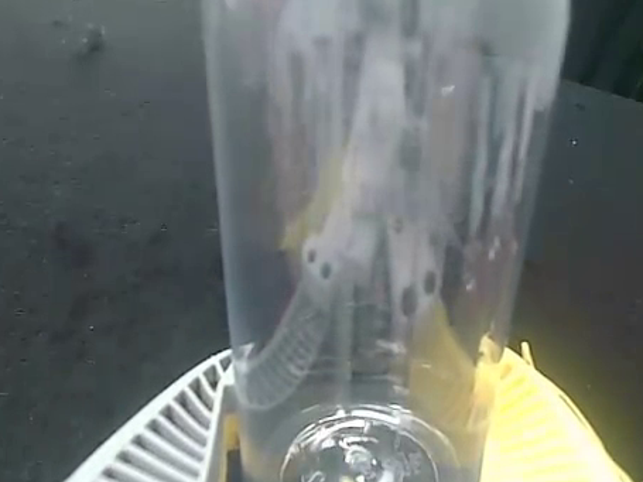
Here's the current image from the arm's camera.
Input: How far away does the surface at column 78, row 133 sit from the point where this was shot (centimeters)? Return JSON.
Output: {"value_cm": 36.6}
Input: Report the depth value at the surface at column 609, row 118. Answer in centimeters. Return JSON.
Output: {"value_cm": 40.5}
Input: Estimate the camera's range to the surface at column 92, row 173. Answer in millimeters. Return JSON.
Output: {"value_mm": 338}
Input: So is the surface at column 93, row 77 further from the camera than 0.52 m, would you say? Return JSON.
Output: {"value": false}
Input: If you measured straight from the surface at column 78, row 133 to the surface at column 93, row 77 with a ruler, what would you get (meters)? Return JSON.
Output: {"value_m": 0.067}
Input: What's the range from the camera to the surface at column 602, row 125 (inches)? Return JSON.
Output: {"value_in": 15.7}
